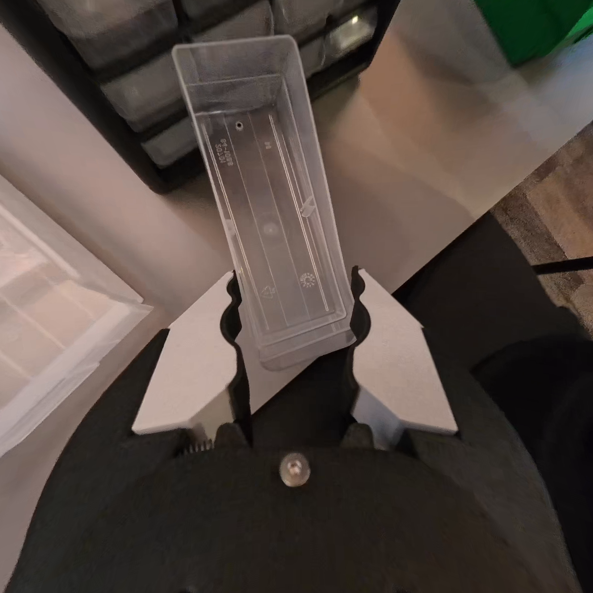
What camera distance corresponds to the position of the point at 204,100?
0.14 meters

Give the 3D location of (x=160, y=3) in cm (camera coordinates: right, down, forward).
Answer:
(-6.5, -14.1, 11.9)

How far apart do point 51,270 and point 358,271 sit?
0.879ft

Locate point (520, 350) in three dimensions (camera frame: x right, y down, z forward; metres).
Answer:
(0.255, 0.062, 0.284)

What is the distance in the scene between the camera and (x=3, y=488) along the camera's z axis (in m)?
0.21

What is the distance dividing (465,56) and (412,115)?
0.357ft

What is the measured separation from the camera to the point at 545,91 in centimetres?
31.8

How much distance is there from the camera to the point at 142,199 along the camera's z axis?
0.24m

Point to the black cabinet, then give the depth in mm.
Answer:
(128, 96), 144 mm

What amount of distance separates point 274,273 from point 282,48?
0.12 meters

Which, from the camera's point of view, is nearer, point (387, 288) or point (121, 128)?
point (121, 128)

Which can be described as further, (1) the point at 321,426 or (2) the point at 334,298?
(1) the point at 321,426

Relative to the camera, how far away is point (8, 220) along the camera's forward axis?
0.13 meters

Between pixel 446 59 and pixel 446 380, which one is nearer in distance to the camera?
pixel 446 380

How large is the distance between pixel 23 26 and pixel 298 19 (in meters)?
0.16

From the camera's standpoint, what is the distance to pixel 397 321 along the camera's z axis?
93mm

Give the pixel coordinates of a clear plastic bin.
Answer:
(41, 288)

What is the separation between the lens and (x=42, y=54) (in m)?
0.11

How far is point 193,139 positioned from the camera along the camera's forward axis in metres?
0.20
